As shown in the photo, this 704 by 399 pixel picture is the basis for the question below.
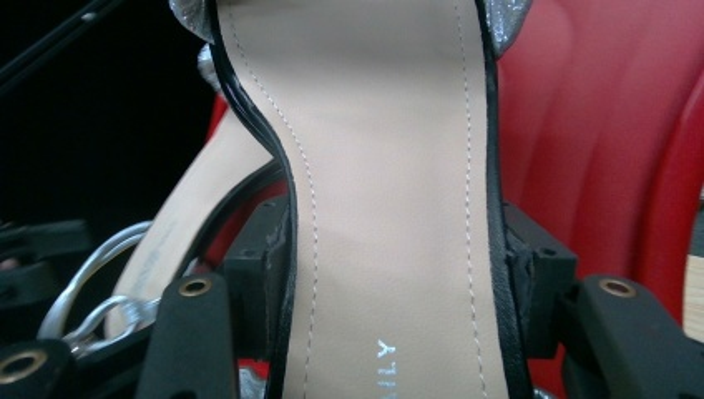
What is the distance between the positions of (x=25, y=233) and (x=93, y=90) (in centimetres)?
89.8

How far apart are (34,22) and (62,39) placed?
0.184 ft

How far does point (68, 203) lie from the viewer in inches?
39.50

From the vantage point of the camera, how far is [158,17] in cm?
105.5

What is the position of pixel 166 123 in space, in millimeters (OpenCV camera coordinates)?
(-600, -244, 1169)

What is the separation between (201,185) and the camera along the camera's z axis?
205 millimetres

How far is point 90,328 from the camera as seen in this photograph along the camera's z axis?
0.556 feet

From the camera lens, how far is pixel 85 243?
0.960ft

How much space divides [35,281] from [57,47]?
95.8 cm

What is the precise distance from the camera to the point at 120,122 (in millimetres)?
1056

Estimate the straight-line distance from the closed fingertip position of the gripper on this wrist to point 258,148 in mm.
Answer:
113

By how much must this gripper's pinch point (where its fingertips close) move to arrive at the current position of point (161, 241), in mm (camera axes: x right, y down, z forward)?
(-114, 17, 87)

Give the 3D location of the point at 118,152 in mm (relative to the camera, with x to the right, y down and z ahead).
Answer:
(-697, -140, 1075)

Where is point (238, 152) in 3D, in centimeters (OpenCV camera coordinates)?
(-6.5, -2.7, 20.8)

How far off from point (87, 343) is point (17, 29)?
3.466 feet

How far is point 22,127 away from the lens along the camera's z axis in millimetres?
886

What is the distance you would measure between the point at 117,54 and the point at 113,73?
56 mm

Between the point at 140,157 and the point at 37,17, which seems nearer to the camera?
the point at 37,17

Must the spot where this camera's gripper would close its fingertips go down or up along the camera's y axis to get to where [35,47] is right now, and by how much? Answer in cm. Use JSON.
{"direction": "up", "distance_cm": 37.3}

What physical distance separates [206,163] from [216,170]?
12 mm

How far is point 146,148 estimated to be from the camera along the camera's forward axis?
1.141 metres

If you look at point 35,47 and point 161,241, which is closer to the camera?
point 161,241

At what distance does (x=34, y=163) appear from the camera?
92.0cm

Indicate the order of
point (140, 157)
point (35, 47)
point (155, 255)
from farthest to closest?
point (140, 157), point (35, 47), point (155, 255)

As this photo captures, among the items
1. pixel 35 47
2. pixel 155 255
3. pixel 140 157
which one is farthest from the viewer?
pixel 140 157

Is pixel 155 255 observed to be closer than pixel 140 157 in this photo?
Yes
